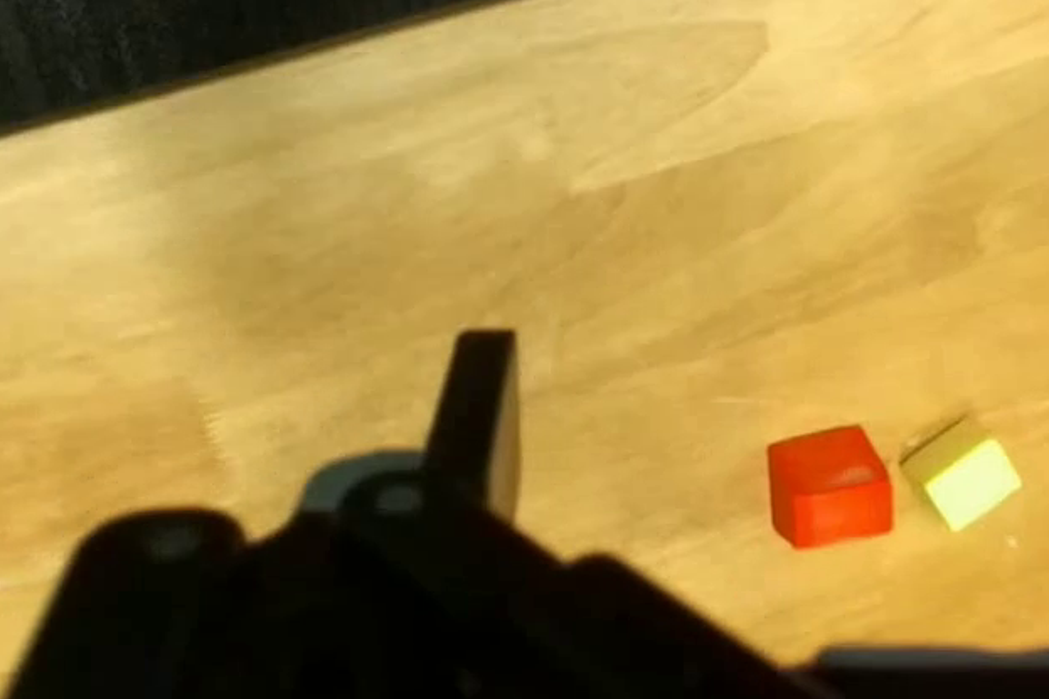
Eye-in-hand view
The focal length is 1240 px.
Operator: How much is the width of the orange-red block (mm)? Answer in JSON.
Robot: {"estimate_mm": 47}
